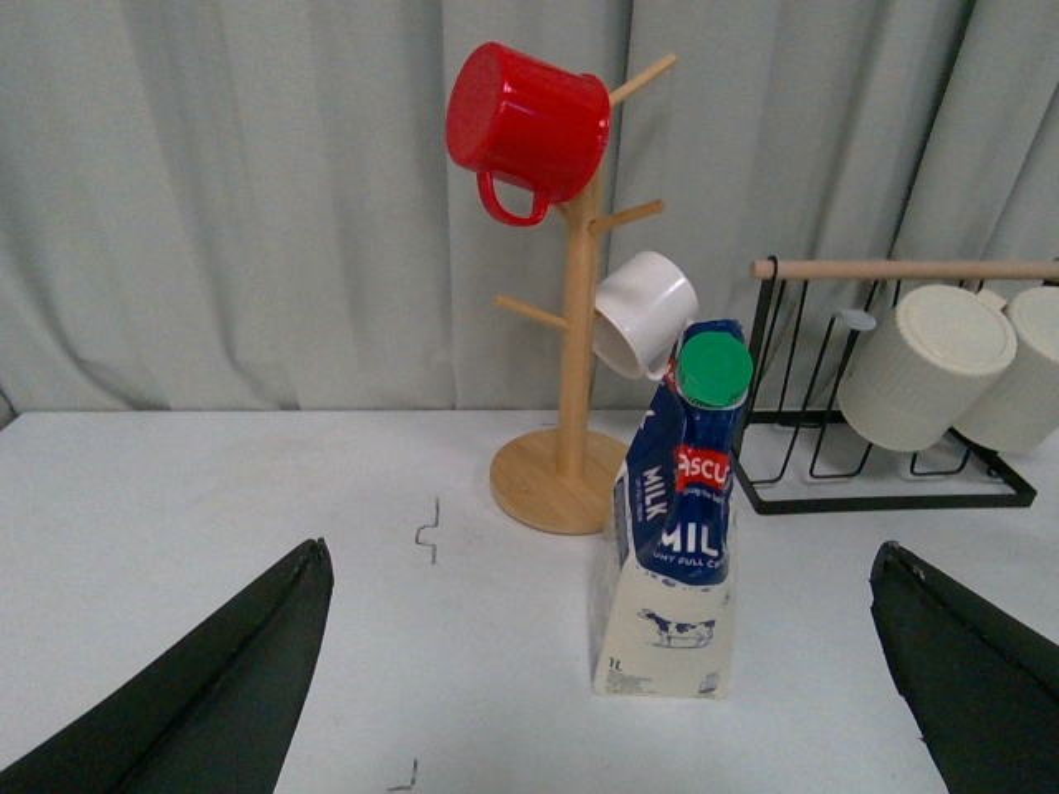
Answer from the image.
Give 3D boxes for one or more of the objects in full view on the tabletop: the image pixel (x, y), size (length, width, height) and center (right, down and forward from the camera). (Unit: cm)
- milk carton: [662, 601], [9.4, 5.4, 21.0], [5.9, 6.8, 32.5] cm

